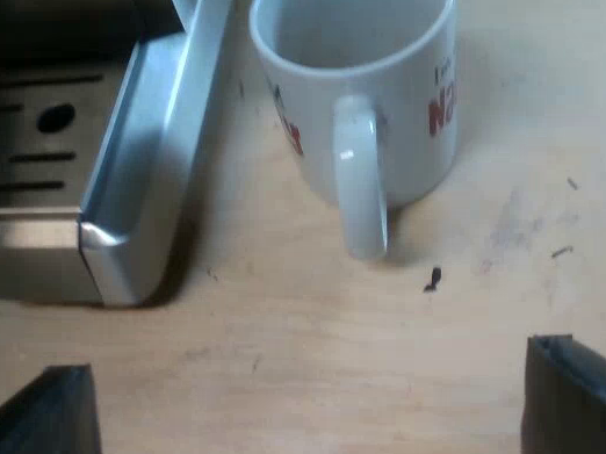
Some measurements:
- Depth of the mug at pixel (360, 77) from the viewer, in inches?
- It's 10.4 in away.
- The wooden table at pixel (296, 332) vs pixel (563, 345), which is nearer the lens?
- That's pixel (563, 345).
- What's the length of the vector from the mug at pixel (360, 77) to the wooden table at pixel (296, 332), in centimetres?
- The distance is about 11.5 cm.
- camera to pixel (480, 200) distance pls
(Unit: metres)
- Looks like 0.331 m.
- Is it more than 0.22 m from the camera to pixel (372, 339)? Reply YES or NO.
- YES.
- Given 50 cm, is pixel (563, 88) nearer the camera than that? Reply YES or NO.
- YES.
